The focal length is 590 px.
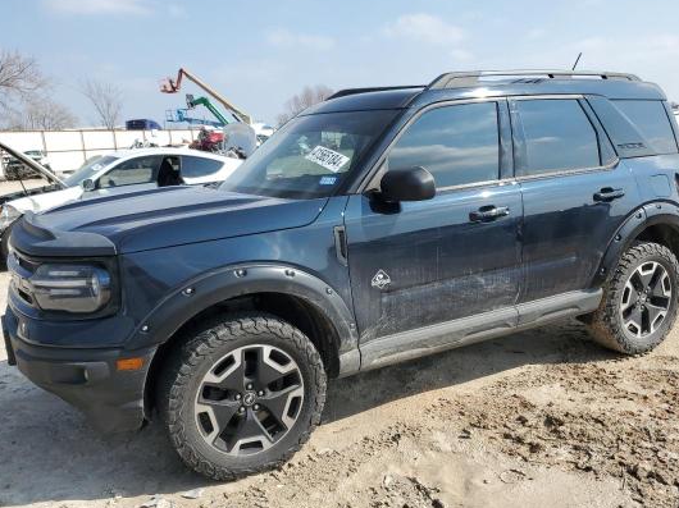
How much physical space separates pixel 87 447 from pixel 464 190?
2.67 metres

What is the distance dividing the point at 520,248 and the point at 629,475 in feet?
4.65

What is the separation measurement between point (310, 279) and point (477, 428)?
138 cm

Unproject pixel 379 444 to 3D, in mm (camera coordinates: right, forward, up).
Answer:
(231, 3335, -1088)

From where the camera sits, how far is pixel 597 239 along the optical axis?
397 centimetres

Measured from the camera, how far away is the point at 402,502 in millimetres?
2791

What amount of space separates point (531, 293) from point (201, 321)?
6.90 feet

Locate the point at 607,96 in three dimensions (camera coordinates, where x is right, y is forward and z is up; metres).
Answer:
(1.94, 4.24, 1.14)

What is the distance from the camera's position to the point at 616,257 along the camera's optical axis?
13.3ft

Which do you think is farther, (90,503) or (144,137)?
(144,137)

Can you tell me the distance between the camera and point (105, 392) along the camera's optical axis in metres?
2.74

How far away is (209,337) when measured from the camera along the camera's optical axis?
9.35 ft

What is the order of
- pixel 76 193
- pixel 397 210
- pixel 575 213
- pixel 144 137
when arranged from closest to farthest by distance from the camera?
pixel 397 210
pixel 575 213
pixel 76 193
pixel 144 137

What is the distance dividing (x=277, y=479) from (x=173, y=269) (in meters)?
1.22

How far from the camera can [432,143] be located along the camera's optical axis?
347 centimetres

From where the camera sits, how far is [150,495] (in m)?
2.98

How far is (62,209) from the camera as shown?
364cm

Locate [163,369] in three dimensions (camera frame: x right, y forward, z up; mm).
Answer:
(-851, 2879, -559)

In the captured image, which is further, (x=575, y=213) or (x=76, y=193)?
(x=76, y=193)

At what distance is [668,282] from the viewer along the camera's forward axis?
4381mm

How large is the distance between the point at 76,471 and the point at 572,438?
2.74 meters

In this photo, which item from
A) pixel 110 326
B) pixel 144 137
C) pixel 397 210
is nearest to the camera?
pixel 110 326
